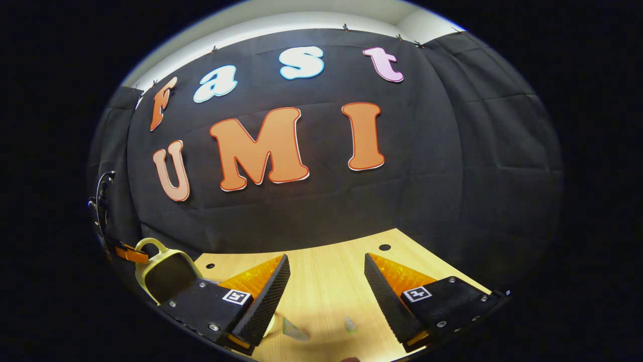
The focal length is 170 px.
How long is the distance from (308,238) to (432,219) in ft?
2.250

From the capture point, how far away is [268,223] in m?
0.646

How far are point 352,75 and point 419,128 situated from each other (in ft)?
1.358

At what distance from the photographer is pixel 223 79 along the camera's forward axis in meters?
0.427

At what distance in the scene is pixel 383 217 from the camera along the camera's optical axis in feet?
2.411

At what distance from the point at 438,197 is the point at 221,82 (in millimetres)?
1208

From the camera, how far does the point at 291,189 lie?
606mm

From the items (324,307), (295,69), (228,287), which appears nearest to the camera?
(228,287)

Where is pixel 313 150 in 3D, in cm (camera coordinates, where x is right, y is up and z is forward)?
(-2.9, 14.8, 57.1)

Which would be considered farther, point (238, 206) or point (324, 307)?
point (238, 206)

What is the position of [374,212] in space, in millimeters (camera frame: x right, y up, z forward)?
(246, -137, 714)

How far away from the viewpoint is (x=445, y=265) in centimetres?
38.4

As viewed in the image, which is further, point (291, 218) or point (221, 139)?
point (291, 218)

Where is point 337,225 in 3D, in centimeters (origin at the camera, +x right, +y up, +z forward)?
(6.9, -20.1, 70.1)

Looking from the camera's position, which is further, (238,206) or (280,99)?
(238,206)

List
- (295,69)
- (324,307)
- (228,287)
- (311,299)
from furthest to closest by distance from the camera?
1. (295,69)
2. (311,299)
3. (324,307)
4. (228,287)

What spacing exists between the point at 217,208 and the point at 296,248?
1.371ft

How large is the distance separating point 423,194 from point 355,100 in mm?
604

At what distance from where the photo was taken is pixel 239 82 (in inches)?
17.60

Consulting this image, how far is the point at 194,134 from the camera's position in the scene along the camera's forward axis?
468 millimetres

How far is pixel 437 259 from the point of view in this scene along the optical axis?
43.7 centimetres

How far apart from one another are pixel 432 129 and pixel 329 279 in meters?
0.866

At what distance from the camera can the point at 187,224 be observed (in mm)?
579
